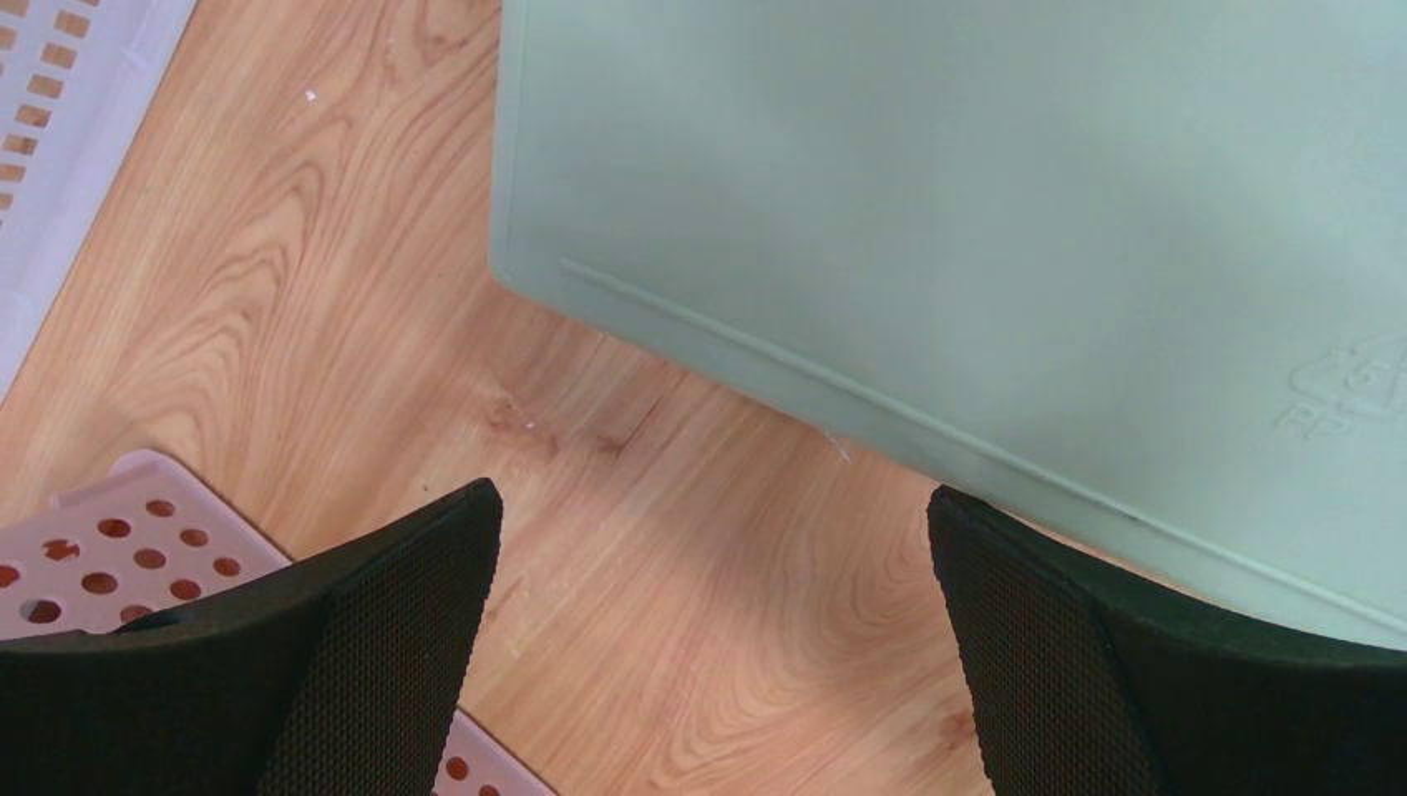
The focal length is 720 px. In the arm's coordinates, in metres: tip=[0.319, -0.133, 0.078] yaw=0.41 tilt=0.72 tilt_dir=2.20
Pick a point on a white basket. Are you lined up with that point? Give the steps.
White basket: at (85, 48)
Spot straight below the gripper: (757, 429)
Offset right in the picture ≈ -0.201 m
Offset up in the picture ≈ 0.108 m
Picture right, in the arm's axes = (cos(yaw), sin(yaw)) = (cos(0.41), sin(0.41)) = (0.917, 0.399)
Picture up, in the arm's axes = (-sin(yaw), cos(yaw)) = (-0.399, 0.917)
Move = offset right × picture right + offset up × picture up = -0.201 × (0.917, 0.399) + 0.108 × (-0.399, 0.917) = (-0.227, 0.019) m
New position = tip + move = (0.319, -0.133) + (-0.227, 0.019) = (0.092, -0.114) m
Length of the move = √((-0.227)² + 0.019²) = 0.228 m
Lined up (within 0.02 m)? 0.228 ≥ 0.02, so no
